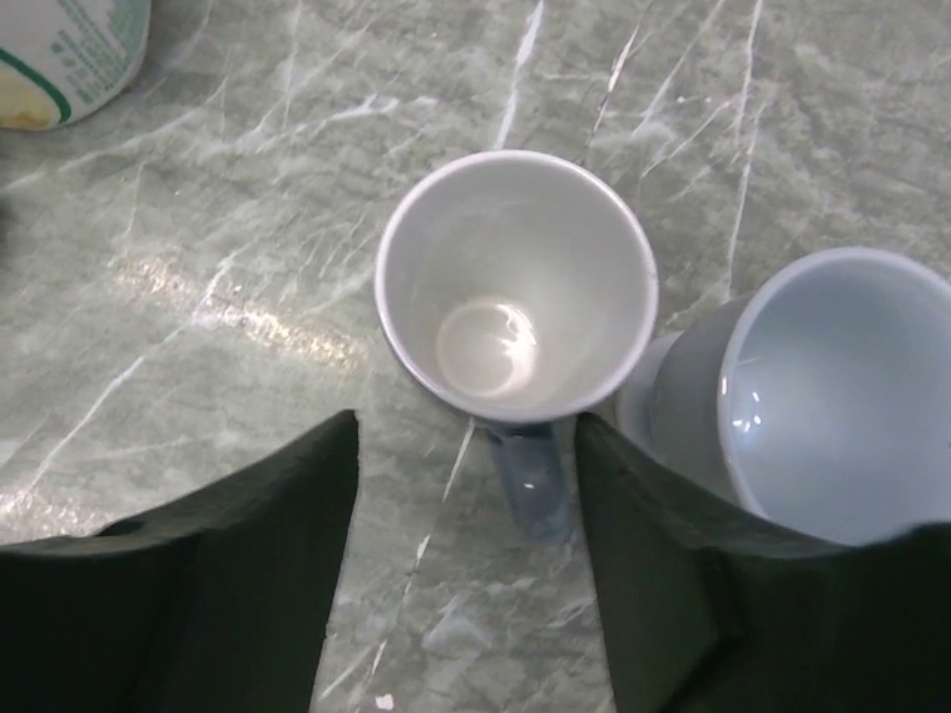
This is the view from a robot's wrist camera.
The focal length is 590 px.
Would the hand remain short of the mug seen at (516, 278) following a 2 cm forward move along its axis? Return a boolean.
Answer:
true
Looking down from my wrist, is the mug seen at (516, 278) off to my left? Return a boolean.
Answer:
false
